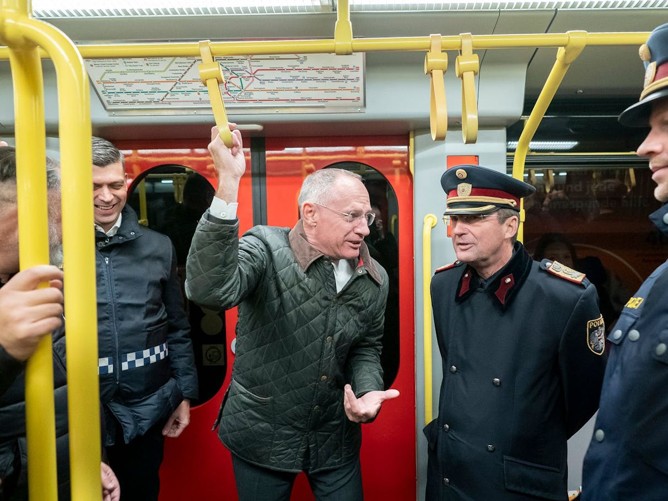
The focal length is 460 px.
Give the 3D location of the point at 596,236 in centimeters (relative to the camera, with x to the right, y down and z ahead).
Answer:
(171, -9, 286)

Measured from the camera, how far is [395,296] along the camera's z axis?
8.62 ft

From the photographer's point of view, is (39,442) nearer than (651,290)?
Yes

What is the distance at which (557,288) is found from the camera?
64.7 inches

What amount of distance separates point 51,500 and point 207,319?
200cm

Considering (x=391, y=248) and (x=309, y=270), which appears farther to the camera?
(x=391, y=248)

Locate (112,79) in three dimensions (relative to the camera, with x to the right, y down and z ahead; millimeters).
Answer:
(-1035, -808, 2254)

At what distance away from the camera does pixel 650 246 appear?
2.87 meters

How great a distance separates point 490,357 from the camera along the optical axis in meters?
1.66

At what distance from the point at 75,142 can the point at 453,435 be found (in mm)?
1541

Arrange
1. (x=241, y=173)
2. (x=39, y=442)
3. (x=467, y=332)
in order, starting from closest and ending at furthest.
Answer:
1. (x=39, y=442)
2. (x=241, y=173)
3. (x=467, y=332)

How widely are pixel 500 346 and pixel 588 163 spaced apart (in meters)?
1.69

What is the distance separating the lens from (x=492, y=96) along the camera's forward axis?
2.25 meters

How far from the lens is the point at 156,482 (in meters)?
2.16

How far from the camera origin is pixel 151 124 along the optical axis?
2.44 meters

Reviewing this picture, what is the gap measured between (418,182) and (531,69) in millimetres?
874

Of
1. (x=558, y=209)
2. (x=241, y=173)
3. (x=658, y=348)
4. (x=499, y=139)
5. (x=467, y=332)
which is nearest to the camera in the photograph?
(x=658, y=348)

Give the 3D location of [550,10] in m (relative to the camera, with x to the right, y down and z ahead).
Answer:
(0.88, -0.97, 1.79)

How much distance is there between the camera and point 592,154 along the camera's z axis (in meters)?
2.70

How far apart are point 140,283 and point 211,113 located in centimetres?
92

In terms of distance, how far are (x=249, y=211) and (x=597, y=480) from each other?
2.12 meters

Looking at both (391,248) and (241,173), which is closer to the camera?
(241,173)

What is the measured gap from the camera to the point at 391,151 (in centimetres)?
259
